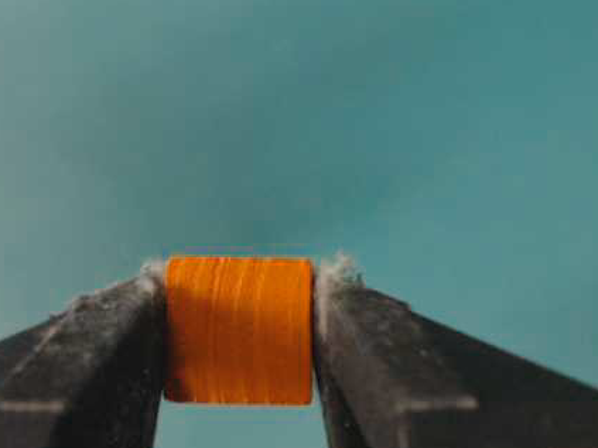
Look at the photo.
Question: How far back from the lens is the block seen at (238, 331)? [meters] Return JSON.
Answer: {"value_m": 0.137}

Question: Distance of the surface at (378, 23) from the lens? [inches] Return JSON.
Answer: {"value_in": 12.5}

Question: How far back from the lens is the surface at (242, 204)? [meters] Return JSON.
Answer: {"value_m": 0.301}

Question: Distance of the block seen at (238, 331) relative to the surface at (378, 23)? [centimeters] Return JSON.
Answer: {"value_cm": 20.2}

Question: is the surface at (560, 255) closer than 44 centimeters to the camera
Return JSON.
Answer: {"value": true}

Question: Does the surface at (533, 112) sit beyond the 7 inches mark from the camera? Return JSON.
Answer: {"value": true}

